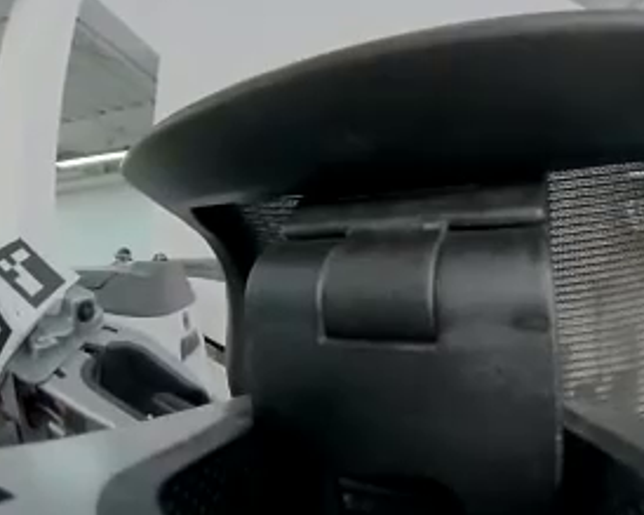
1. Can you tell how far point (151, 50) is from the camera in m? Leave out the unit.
2.03
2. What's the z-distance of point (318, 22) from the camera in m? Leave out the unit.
1.88
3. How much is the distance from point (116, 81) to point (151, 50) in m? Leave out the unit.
0.81
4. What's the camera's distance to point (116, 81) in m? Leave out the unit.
2.59
